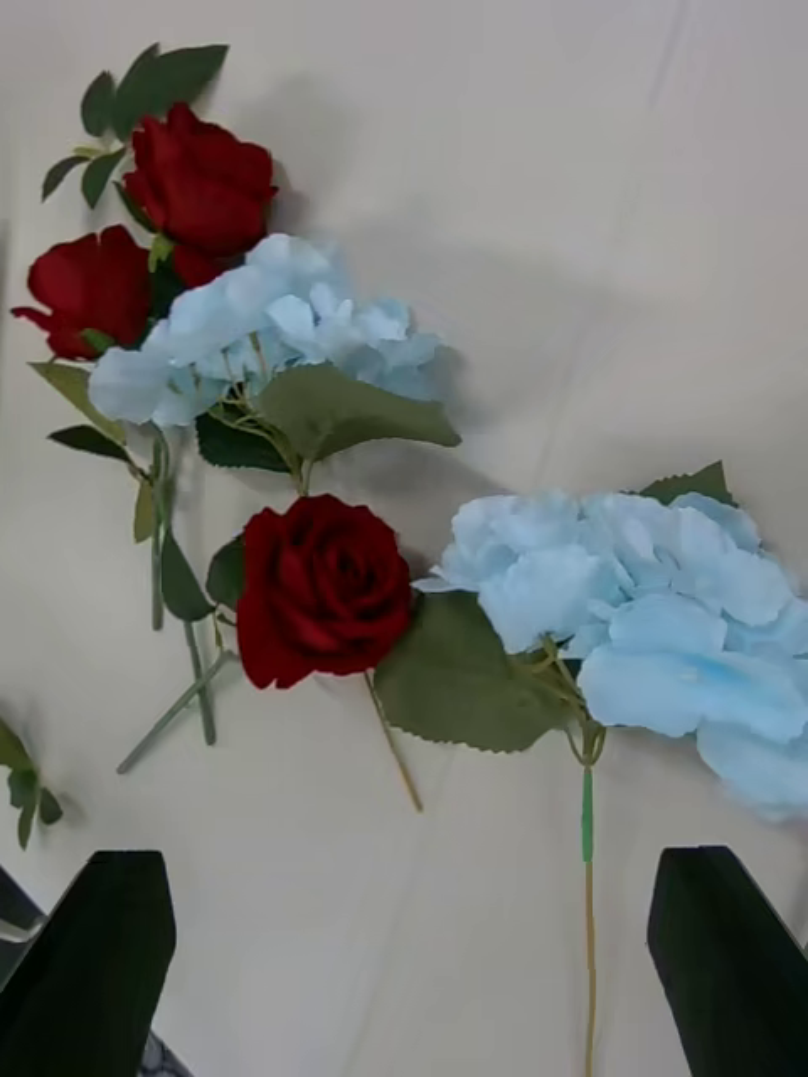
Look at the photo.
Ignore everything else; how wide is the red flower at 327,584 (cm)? About 7.6 centimeters, judging by the image.
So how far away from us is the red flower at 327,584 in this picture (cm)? Maybe 28.4 centimeters.
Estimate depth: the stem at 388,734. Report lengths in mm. Close to 354 millimeters.
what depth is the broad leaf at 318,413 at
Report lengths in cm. 27.8 centimeters, roughly.
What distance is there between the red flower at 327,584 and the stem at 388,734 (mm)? Estimated: 113 millimeters.
